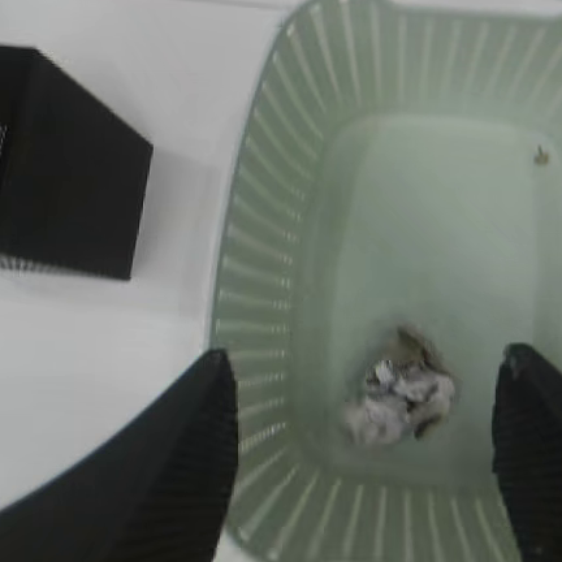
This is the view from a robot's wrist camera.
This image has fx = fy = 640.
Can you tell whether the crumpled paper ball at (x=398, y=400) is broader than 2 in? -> Nope.
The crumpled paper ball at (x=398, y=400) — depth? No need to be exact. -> About 11 in.
